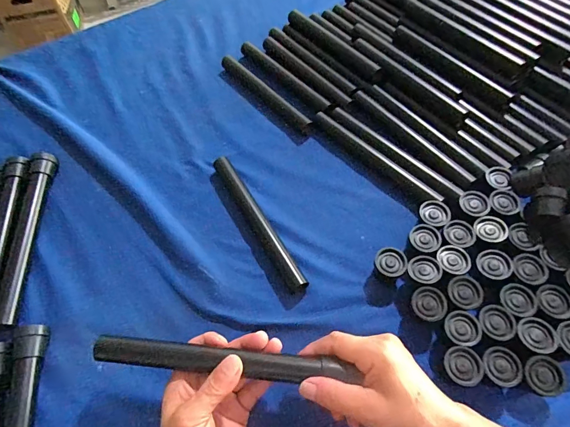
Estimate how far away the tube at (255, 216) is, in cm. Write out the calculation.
Edges: (216, 159), (300, 290)
True span ≈ 20.4 cm
Apparent span = sqrt((300 - 216)^2 + (290 - 159)^2) = 156 px
Focal length ≈ 360 px
Distance = focal length * true span / apparent span = 360 * 20.4 / 156 = 47.1 cm
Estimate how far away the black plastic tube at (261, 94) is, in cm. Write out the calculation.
Edges: (222, 60), (309, 131)
True span ≈ 18.5 cm
Apparent span = sqrt((309 - 222)^2 + (131 - 60)^2) = 112 px
Distance = focal length * true span / apparent span = 360 * 18.5 / 112 = 59.5 cm
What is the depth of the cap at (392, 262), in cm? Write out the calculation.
Edges: (374, 262), (407, 262)
True span ≈ 3.9 cm
Apparent span = 407 - 374 = 33 px
Distance = focal length * true span / apparent span = 360 * 3.9 / 33 = 42.5 cm
